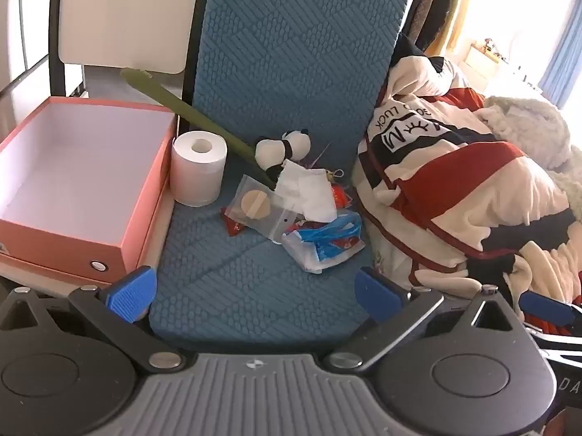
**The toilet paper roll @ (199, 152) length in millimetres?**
135

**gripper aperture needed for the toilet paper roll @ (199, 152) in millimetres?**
89

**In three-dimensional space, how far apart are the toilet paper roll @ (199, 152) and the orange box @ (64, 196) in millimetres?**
268

